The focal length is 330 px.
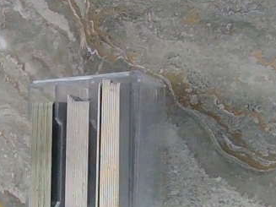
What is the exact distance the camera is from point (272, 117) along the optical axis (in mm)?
179

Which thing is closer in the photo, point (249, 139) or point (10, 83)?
point (249, 139)

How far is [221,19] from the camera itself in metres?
0.195

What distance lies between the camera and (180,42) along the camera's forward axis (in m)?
0.208

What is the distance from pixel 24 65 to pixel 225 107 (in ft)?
0.596

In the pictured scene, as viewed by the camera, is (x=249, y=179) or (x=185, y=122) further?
(x=185, y=122)

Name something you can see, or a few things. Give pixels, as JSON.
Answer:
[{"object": "clear box", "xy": [148, 136]}]

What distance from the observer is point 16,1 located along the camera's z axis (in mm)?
296

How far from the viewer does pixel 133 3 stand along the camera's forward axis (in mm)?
227

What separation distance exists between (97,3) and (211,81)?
107 millimetres

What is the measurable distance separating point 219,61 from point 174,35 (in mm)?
34

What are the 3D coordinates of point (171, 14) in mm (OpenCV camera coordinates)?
(21, -56, 212)

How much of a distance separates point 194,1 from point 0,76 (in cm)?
19.7

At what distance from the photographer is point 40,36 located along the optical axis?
0.910 ft

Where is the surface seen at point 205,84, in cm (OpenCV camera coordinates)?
(4.0, -1.1, 19.9)

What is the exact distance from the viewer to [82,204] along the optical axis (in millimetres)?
167

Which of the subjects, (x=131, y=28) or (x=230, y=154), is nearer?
(x=230, y=154)

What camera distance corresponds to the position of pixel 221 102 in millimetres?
194
